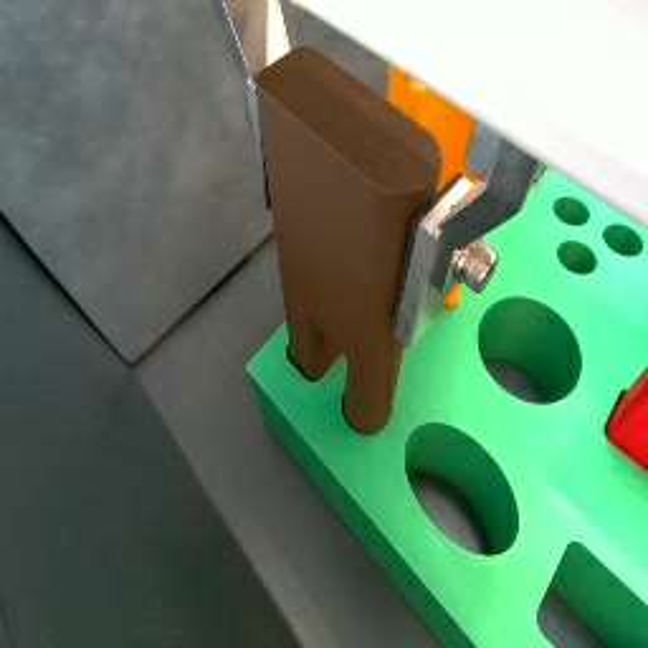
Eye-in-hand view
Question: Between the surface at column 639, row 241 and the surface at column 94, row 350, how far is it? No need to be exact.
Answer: Approximately 35 cm

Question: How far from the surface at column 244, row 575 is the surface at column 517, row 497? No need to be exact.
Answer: Approximately 14 cm

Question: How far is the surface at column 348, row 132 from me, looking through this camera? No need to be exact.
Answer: Approximately 12 cm

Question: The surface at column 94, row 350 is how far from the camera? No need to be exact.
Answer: Approximately 26 cm

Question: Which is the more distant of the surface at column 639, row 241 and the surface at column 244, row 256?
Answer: The surface at column 244, row 256

